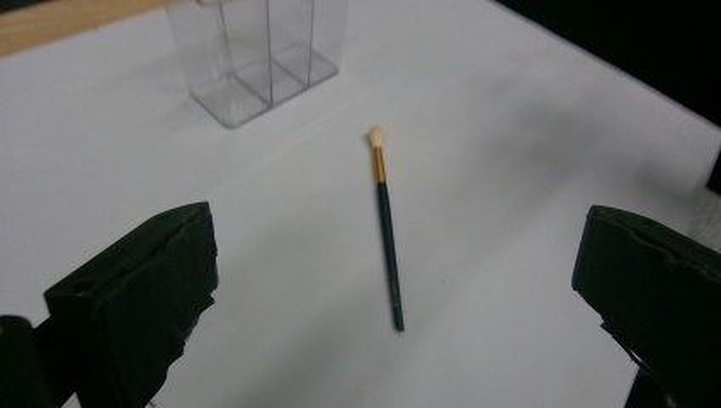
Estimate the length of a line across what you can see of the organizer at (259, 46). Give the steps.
Physical span: about 13.0 cm
Edge pixels: (182, 64), (337, 64)
Span in the image = 337 - 182 = 155 px
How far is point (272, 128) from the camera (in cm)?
30.1
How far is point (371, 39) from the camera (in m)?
0.390
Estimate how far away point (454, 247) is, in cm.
26.5
